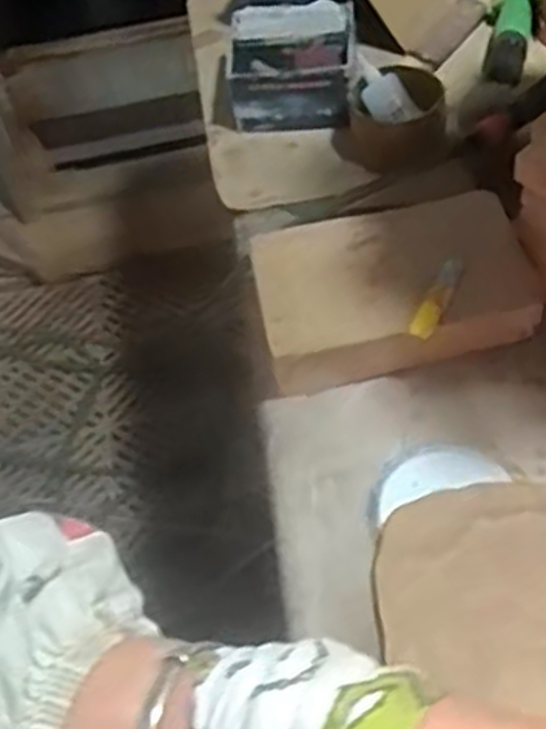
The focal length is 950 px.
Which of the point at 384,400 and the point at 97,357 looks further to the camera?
the point at 97,357

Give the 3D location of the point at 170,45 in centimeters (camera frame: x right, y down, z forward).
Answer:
(-17.4, -54.7, 163.0)

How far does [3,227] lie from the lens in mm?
1793

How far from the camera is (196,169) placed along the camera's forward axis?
1.796 metres

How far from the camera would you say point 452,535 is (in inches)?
27.39

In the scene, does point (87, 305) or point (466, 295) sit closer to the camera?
point (466, 295)

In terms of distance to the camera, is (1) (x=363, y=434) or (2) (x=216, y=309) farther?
(2) (x=216, y=309)

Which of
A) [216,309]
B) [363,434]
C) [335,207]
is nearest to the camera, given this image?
[363,434]

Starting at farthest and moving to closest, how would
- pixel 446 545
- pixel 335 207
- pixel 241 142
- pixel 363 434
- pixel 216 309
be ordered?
1. pixel 216 309
2. pixel 241 142
3. pixel 335 207
4. pixel 363 434
5. pixel 446 545

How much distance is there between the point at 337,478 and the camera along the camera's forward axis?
2.458 ft

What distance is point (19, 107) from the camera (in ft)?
5.358

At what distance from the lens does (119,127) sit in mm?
1753

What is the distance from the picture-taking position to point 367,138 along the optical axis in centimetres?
95.0

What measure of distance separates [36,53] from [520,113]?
93.3 cm

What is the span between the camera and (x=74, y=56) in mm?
1565

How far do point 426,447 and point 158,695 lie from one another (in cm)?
49.0

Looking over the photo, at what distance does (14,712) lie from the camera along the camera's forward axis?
0.950ft

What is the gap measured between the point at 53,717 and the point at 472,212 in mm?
639

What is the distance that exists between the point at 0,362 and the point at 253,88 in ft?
2.834

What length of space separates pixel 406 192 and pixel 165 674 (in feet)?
2.182

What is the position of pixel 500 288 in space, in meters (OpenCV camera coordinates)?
(0.200, -0.067, 0.818)

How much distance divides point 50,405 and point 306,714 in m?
1.401

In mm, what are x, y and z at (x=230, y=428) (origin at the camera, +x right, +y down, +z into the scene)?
(-65, 102, 1596)
